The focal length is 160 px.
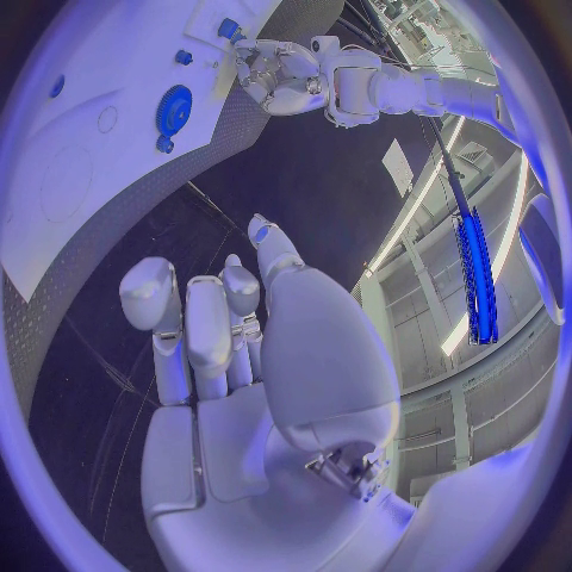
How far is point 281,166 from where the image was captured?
0.873m

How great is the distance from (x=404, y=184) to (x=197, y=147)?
54.63 inches

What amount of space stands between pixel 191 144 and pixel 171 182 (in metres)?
0.073

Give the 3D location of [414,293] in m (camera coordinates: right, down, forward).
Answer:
(2.297, 0.116, 2.203)

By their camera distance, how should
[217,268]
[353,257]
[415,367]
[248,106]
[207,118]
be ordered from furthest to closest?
[415,367]
[353,257]
[217,268]
[248,106]
[207,118]

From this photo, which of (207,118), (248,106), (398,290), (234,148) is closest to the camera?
(207,118)

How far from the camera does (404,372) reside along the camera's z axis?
2.054 meters

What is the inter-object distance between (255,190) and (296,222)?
306 millimetres

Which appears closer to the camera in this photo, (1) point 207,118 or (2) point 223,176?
(1) point 207,118

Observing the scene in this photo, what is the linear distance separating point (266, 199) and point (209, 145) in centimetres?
66.3

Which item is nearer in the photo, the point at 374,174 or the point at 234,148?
the point at 234,148

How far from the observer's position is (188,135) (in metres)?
0.211

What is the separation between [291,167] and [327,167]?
0.231 m

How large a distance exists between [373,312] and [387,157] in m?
1.749

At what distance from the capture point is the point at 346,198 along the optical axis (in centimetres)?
97.2

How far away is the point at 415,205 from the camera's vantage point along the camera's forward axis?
182.7 centimetres

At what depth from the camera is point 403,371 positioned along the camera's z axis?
2.075 meters

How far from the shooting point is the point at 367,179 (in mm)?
928

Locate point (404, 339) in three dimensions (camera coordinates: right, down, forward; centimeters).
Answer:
(210.0, 73.1, 218.9)

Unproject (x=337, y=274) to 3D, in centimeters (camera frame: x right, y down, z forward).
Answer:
(42.8, -6.5, 116.1)

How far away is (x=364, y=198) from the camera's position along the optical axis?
97.6 cm

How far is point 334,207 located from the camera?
0.990 meters
